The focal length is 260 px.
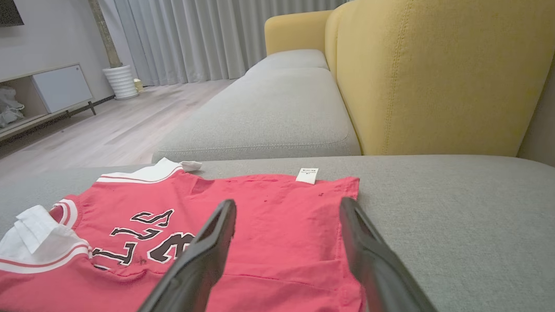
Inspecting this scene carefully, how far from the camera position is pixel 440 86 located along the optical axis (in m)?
0.477

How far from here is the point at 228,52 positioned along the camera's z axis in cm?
373.7

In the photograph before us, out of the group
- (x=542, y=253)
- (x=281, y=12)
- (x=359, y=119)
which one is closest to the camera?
(x=542, y=253)

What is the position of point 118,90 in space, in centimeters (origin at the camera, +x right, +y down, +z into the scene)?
(-196.9, -80.4, 329.4)

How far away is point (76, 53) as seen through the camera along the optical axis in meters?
2.926

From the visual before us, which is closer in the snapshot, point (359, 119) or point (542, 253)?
point (542, 253)

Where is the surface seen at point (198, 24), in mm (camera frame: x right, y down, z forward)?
(-1063, -1754, 3652)

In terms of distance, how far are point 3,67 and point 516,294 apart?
333.6 centimetres

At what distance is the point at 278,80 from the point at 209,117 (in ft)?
1.591

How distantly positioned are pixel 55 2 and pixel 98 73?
0.754m

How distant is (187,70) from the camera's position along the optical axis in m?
3.921

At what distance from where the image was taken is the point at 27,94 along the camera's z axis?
214.8 cm

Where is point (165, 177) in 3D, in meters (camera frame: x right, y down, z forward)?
(-0.180, 0.034, 0.416)

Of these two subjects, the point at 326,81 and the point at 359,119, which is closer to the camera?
the point at 359,119

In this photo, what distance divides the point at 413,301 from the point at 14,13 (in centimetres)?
339.5

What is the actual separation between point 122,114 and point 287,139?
2522 millimetres

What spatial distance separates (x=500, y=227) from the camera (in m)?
0.254

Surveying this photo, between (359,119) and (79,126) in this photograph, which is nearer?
(359,119)

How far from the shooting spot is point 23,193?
1.512 ft

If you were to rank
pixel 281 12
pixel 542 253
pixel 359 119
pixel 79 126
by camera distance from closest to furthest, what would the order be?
pixel 542 253
pixel 359 119
pixel 79 126
pixel 281 12

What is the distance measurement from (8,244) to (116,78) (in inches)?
138.51

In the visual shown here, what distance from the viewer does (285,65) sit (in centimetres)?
171.7

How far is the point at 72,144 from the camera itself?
6.243 ft
